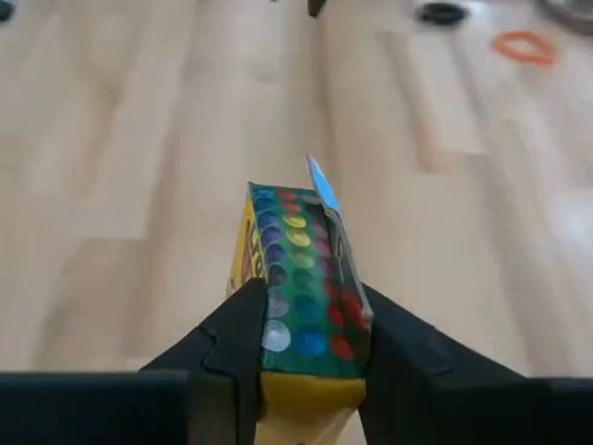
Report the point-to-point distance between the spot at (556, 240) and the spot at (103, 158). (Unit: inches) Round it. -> 14 inches.
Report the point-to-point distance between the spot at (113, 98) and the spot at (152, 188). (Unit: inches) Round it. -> 4 inches.
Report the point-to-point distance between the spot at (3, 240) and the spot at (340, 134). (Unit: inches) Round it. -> 11 inches.
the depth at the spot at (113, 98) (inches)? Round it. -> 13 inches.
